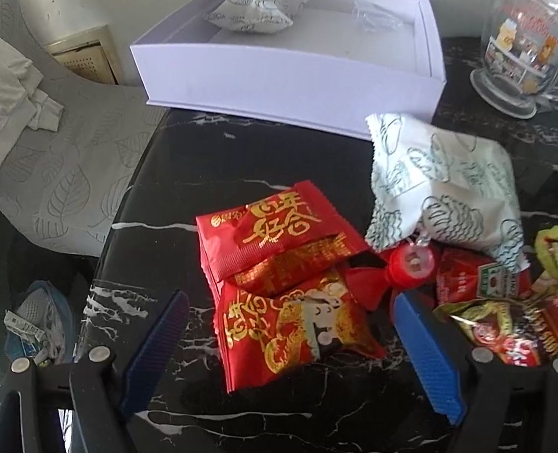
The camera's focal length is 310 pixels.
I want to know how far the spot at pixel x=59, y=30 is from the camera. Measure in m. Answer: 0.587
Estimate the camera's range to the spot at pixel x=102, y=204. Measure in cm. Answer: 54.1
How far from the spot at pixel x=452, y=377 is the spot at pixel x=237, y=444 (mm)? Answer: 105
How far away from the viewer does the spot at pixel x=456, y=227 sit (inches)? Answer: 4.9
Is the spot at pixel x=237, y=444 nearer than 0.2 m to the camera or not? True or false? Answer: True
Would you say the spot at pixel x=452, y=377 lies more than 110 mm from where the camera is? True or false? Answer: False
